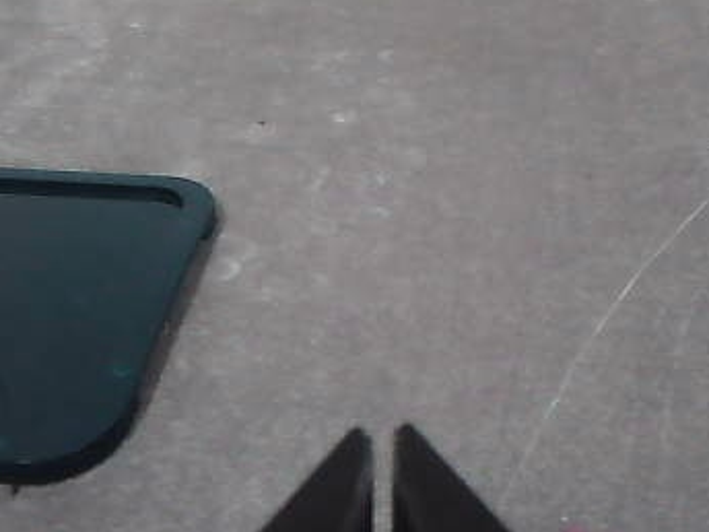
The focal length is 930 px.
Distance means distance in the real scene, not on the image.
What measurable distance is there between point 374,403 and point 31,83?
0.29 m

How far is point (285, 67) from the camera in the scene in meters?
0.51

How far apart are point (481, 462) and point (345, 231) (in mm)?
132

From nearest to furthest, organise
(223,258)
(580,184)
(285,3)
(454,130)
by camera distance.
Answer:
(223,258) < (580,184) < (454,130) < (285,3)

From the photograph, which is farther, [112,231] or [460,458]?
[112,231]

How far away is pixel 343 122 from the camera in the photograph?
1.507ft

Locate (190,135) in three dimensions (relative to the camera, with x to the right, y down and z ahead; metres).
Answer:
(-0.079, -0.063, 0.446)

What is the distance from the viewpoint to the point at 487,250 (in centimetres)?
36.9

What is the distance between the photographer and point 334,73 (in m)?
0.51

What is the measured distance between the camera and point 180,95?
48.1 centimetres

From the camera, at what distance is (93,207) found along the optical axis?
0.38 metres

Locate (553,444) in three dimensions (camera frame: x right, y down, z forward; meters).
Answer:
(0.060, 0.054, 0.283)

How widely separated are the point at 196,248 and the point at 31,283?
0.197ft

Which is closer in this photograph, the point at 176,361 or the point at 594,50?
the point at 176,361

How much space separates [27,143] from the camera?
43.5cm

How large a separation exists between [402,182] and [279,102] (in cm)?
10.2

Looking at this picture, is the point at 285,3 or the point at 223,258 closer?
the point at 223,258

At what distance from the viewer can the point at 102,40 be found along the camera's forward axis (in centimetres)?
53.9

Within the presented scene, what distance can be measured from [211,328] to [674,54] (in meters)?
0.35

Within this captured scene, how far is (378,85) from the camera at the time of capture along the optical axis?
1.632ft

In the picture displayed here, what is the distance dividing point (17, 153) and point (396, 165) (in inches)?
6.80

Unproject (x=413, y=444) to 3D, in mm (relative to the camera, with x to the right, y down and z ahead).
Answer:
(7, 22, 116)

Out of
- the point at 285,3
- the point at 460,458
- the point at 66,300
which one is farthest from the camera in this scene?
the point at 285,3
